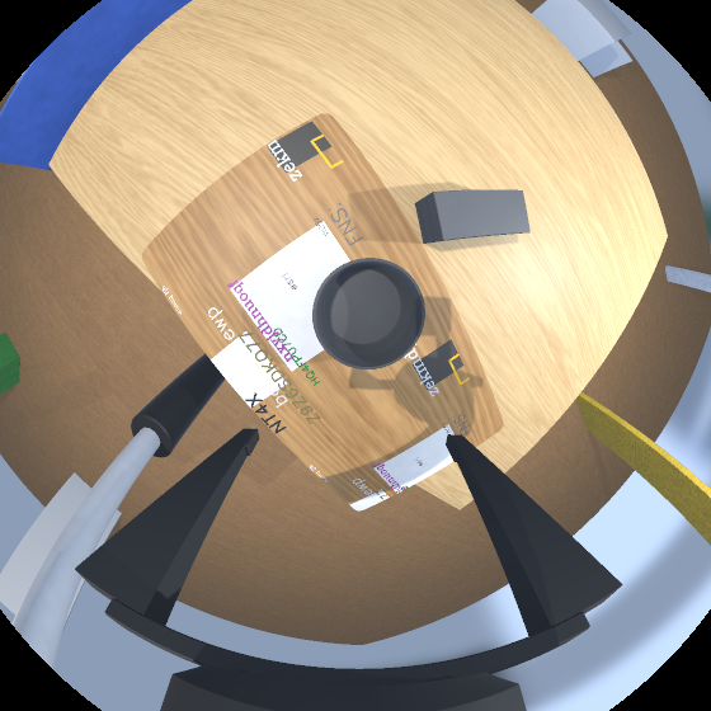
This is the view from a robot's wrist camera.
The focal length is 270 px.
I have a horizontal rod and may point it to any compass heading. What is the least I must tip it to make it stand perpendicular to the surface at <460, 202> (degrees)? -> 90°
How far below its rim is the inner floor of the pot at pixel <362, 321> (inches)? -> 2.2 inches
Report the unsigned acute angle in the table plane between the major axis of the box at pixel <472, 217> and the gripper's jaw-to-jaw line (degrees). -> 14°
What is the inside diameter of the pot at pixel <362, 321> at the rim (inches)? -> 4.5 inches
